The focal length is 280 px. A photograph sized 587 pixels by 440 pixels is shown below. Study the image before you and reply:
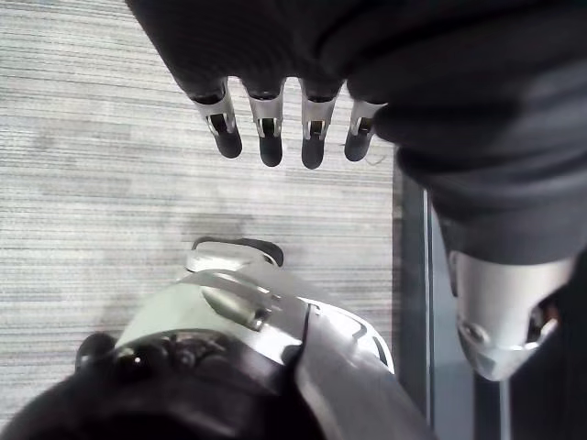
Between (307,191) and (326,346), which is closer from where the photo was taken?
(326,346)

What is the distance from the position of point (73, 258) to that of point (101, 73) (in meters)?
0.347

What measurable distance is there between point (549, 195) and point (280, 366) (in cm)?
10.9

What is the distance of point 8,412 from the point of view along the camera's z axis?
47.4 centimetres

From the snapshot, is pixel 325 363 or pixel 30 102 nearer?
pixel 325 363

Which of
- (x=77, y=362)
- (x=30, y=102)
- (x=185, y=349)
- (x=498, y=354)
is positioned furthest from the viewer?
(x=30, y=102)

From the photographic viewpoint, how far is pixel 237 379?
111 mm

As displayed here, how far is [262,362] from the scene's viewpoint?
0.120 metres

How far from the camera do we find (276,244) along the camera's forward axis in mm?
586

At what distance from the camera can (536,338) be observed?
3.47 inches

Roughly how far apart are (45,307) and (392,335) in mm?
684

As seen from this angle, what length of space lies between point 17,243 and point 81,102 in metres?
0.276

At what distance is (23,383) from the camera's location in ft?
1.580

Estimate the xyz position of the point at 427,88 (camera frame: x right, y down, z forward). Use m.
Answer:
(0.025, -0.028, 0.055)

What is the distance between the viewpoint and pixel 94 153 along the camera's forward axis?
0.516m

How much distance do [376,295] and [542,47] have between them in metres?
0.633

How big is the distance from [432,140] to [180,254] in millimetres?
554

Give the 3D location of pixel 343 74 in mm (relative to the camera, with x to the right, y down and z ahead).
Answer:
(10, -37, 67)

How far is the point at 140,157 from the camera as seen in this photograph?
53.2 centimetres

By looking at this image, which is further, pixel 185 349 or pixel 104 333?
pixel 104 333

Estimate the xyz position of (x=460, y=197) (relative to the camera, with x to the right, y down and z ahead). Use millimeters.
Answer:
(38, -8, 68)

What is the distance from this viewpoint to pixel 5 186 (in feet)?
1.589

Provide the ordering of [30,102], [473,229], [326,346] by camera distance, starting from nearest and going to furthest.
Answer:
[473,229], [326,346], [30,102]
